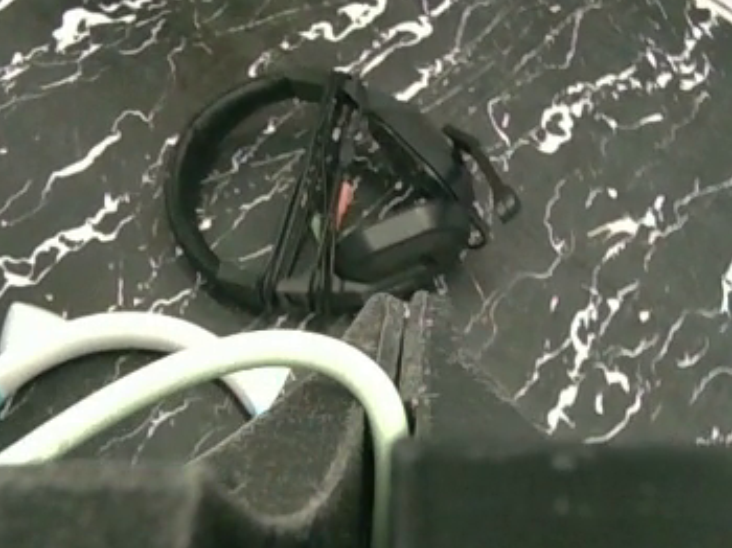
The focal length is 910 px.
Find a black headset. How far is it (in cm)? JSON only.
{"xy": [398, 249], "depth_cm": 51.7}
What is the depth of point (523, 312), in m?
0.58
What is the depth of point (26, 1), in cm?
64.5
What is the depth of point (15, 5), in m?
0.64
